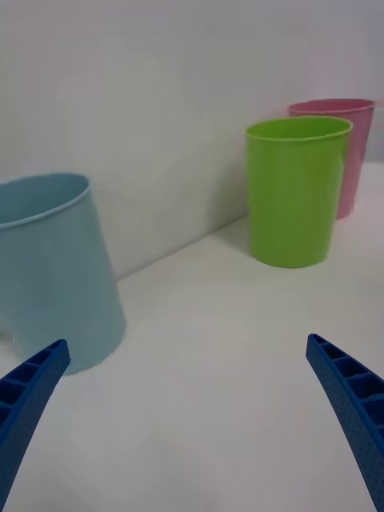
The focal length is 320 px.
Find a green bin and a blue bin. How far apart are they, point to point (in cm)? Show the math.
Green bin: at (294, 190), depth ≈ 48.1 cm
Blue bin: at (52, 267), depth ≈ 33.3 cm
Difference in the image plane ≈ 32.6 cm
Depth difference = 48.1 - 33.3 = 14.8 cm
Straight-line distance = sqrt(difference in the image plane^2 + depth difference^2) = sqrt(32.6^2 + 14.8^2) = 35.8 cm
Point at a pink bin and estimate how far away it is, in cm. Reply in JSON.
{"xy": [354, 160], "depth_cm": 61.9}
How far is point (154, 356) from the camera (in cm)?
42.9
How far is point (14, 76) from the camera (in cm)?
38.8
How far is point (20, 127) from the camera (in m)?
0.411
